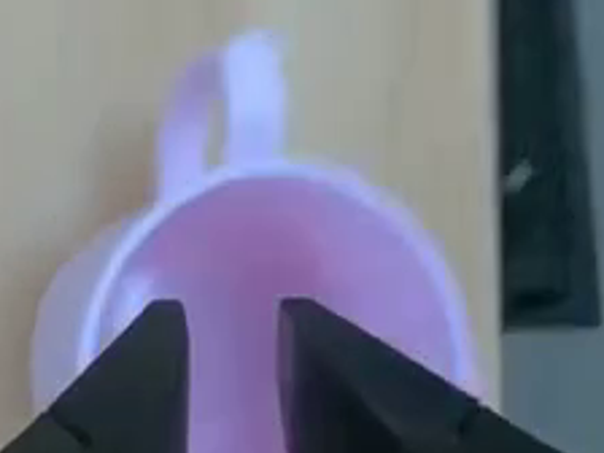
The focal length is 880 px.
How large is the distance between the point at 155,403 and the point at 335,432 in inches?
0.74

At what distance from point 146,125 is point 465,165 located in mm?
114

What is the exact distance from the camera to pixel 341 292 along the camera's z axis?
221mm

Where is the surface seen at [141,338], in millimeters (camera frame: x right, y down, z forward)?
(-17, 12, 90)

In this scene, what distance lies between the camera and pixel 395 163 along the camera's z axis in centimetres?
30.2

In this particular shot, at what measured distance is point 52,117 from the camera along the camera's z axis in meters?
0.252

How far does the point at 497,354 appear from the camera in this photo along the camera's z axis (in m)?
0.314

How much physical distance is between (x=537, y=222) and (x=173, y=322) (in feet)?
2.622

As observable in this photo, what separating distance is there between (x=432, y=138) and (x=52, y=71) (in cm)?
13.2

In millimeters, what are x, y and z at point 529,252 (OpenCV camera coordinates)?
(203, 22, 852)

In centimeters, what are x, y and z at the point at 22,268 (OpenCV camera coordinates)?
(-8.1, 1.2, 24.4)

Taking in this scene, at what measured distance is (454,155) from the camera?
0.313m

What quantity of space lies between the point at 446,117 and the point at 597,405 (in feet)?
3.669

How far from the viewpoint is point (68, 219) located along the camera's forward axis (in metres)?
0.251

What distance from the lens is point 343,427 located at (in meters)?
0.082

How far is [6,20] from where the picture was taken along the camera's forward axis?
9.79 inches

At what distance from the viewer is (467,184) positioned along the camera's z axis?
1.030ft
